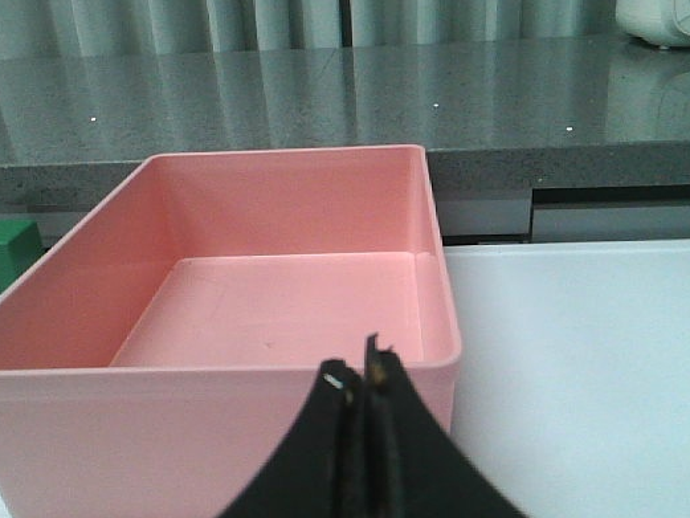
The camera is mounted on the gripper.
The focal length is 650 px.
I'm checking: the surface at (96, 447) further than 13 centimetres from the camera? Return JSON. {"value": true}
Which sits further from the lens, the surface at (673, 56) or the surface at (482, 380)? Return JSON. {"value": "surface at (673, 56)"}
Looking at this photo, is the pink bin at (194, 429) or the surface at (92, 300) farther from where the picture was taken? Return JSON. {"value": "surface at (92, 300)"}
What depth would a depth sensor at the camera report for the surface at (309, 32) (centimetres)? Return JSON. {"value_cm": 113.9}
